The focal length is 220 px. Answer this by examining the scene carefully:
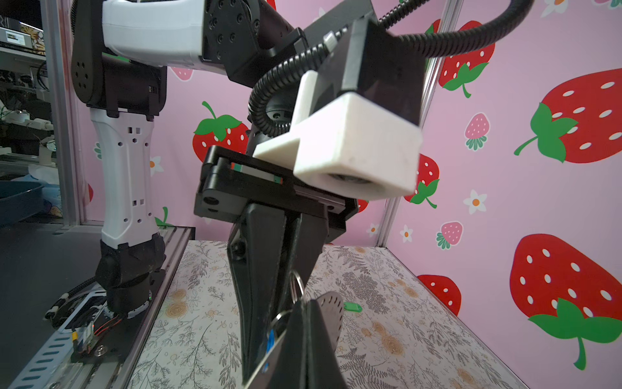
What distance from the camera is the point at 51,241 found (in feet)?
1.750

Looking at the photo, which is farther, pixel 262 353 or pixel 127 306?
pixel 127 306

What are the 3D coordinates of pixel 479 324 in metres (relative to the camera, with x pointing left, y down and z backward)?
(-0.444, 0.325, -0.560)

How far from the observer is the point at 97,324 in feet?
1.203

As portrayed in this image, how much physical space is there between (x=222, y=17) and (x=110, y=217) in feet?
1.094

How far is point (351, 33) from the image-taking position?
60 millimetres

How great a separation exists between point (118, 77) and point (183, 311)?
0.398 meters

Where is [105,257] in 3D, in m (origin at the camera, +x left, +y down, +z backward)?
(0.320, 0.101, -0.345)

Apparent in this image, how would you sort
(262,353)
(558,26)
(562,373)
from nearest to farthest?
(262,353)
(562,373)
(558,26)

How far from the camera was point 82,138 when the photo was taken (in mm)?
583

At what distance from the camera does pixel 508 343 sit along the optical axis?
1.639 feet

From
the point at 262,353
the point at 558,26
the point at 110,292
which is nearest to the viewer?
the point at 262,353

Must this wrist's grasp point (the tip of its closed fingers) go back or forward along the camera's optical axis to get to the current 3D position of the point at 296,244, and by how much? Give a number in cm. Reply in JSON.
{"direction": "forward", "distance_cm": 2.5}

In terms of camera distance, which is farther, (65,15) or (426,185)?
(426,185)

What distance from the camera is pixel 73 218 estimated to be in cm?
60.7

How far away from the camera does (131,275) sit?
36.2 cm

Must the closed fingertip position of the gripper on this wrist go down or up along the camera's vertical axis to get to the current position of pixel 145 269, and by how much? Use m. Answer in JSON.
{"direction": "down", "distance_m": 0.081}

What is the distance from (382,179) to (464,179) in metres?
0.729

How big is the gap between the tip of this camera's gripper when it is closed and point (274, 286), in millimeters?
22

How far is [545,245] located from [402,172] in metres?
0.635

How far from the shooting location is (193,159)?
2.185 ft

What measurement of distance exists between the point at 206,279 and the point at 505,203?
0.756m

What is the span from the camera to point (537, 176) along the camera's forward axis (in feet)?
1.590

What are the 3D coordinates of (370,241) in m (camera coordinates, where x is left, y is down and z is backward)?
(-0.265, 0.207, -0.922)

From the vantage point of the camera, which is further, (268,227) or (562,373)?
(562,373)

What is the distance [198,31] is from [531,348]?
2.546 feet

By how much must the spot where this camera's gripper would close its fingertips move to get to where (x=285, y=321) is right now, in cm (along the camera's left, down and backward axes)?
(1.0, 1.1, -1.5)
